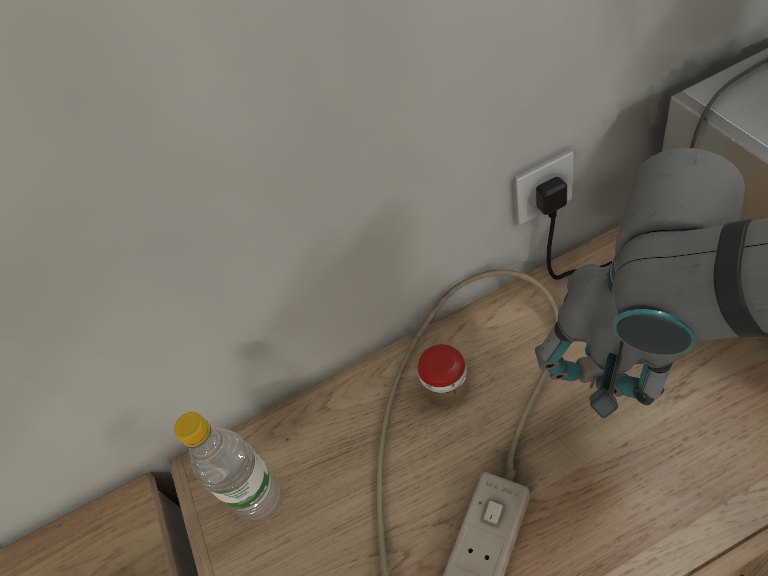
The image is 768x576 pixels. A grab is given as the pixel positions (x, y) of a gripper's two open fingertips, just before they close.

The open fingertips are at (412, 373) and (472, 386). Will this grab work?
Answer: Yes

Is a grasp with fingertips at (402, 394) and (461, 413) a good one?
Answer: No

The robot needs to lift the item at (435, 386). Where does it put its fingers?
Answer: [[412, 382], [474, 367]]

